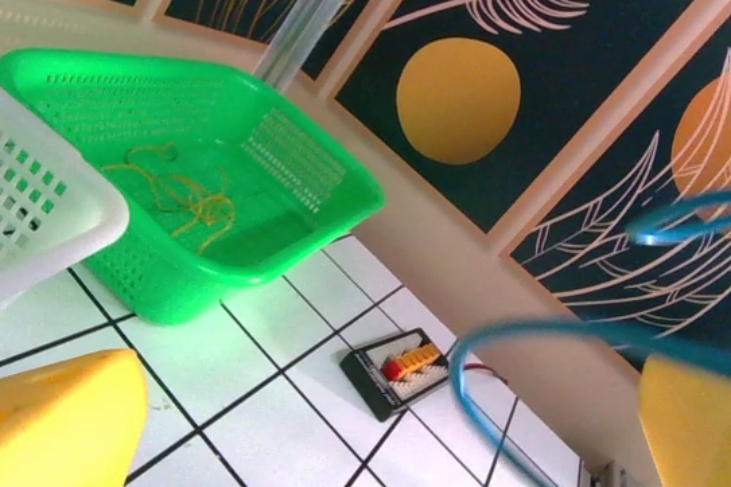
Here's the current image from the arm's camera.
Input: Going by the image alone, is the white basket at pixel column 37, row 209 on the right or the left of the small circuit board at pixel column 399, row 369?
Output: left
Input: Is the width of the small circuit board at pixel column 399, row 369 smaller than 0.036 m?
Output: Nope
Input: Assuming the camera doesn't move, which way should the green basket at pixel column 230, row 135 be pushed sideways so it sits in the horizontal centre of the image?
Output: right
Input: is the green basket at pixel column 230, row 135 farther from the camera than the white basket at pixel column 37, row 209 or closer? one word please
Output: farther
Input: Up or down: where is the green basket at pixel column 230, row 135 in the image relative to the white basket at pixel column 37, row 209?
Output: up
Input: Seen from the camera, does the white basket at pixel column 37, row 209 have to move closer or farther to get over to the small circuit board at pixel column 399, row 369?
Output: farther
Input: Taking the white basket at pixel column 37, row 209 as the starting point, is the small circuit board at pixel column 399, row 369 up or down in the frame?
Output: down
